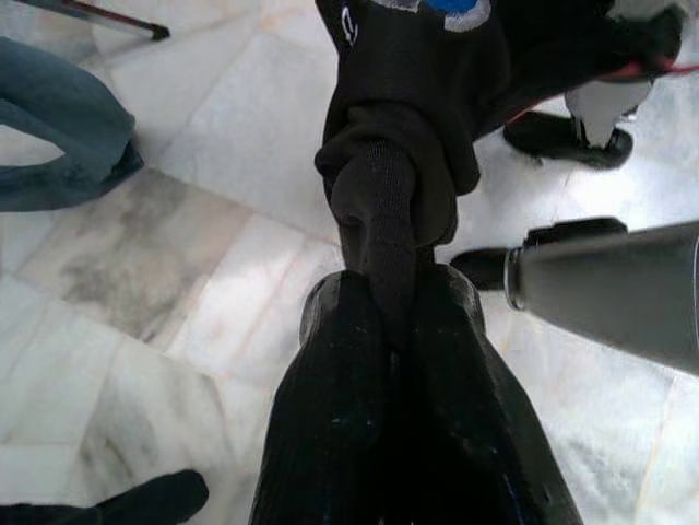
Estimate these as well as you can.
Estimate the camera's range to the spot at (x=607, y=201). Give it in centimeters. 66.6 cm
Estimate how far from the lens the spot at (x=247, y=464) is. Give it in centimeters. 69.6 cm
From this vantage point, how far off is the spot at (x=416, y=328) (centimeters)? 6.6 cm
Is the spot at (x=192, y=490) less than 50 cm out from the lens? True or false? false
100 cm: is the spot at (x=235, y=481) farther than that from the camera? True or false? false
